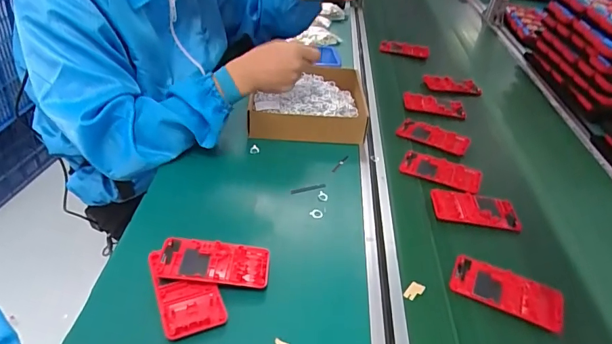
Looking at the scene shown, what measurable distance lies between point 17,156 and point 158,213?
48.62 inches

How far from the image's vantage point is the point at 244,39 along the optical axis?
39.01 inches

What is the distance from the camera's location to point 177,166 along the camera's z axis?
640 millimetres

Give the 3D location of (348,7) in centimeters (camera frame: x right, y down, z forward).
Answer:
(12.9, -49.2, 129.2)

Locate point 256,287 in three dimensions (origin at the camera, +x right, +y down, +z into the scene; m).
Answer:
(-0.055, 0.127, 0.475)

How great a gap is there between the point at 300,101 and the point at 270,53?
0.128m

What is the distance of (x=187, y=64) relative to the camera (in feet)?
2.562

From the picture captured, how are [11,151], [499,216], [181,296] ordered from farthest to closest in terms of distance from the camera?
[11,151] → [499,216] → [181,296]

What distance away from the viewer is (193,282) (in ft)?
1.529

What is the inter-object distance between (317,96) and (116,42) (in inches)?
12.89

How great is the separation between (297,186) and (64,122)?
13.15 inches

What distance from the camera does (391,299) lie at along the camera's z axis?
502 millimetres

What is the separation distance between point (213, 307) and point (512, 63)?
1.047 meters

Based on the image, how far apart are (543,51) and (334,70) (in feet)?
2.096

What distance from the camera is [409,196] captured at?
0.662m

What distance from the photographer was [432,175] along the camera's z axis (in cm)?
68.3

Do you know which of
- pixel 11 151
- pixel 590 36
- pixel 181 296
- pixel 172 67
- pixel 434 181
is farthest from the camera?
pixel 11 151

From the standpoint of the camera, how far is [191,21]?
32.44 inches

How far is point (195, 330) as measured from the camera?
0.426 metres

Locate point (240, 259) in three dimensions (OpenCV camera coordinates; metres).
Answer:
(-0.076, 0.101, 0.502)

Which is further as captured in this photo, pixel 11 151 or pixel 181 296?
pixel 11 151

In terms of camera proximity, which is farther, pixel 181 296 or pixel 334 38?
pixel 334 38

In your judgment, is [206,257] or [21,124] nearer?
[206,257]
